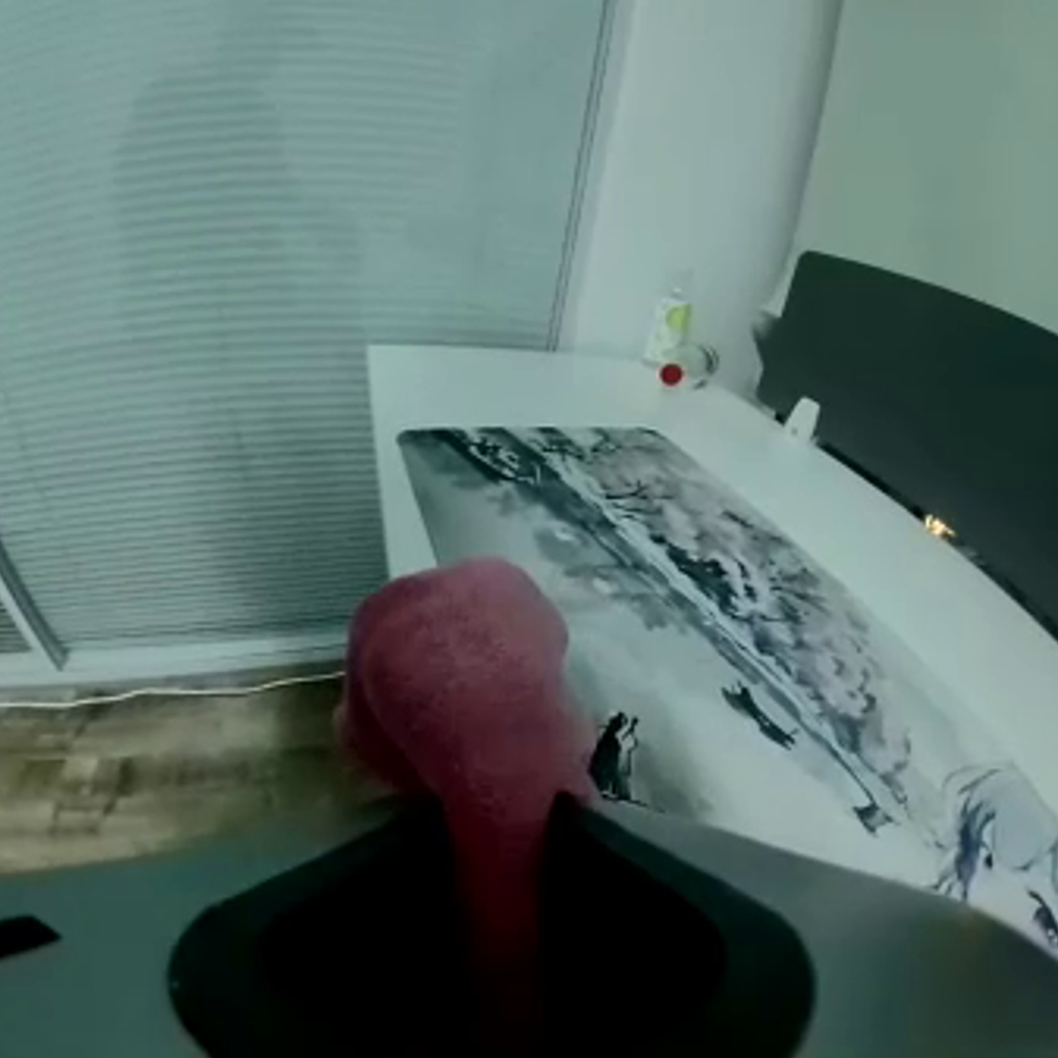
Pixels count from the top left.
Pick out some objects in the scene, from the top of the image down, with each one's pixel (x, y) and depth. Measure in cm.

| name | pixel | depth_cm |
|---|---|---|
| small bottle | [667, 337] | 77.3 |
| small bottle | [692, 365] | 71.7 |

